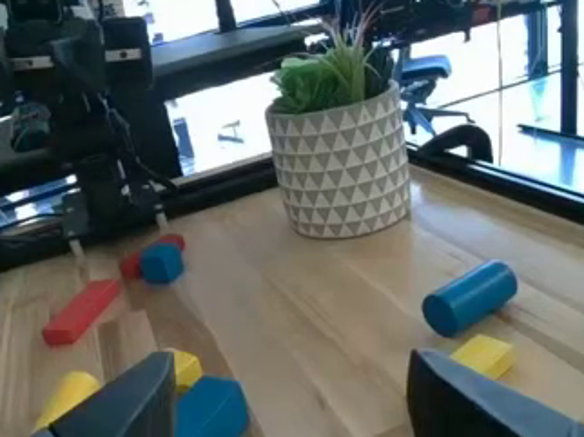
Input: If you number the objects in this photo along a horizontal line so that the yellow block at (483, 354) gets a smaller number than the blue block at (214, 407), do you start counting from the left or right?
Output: Right
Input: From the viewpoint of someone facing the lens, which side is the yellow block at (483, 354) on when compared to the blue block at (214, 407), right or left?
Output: Left
